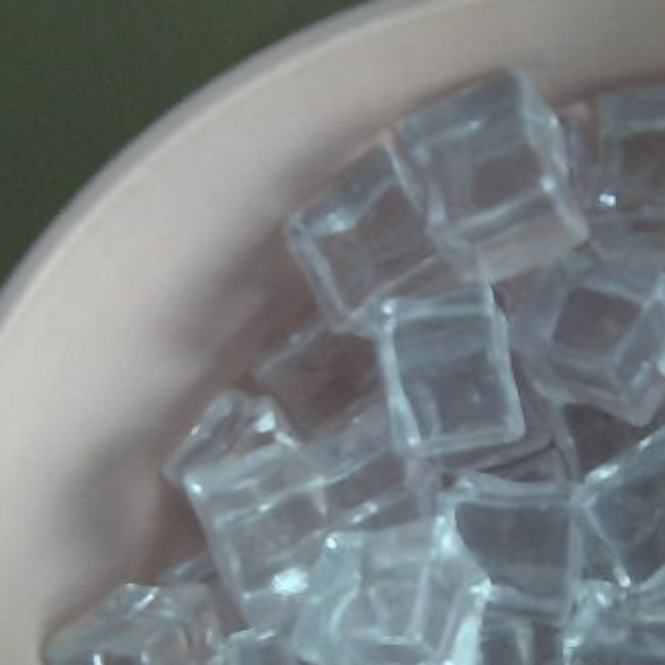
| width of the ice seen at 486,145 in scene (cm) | 2 |
